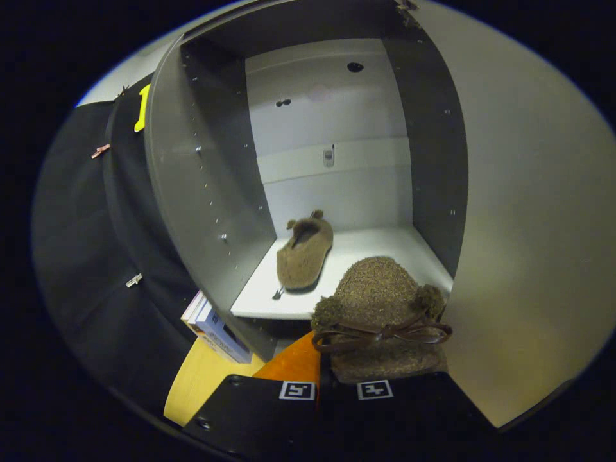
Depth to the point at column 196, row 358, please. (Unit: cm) Roughly 50.3 cm from the viewpoint.
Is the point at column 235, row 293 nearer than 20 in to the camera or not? yes
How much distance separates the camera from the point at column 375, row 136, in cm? Somewhere near 39.4 cm.
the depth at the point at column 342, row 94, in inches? 14.2 in, roughly.
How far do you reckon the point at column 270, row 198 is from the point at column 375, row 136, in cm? Around 29.3 cm.
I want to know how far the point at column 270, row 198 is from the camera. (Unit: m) The point at column 270, row 198 sits about 0.504 m away.
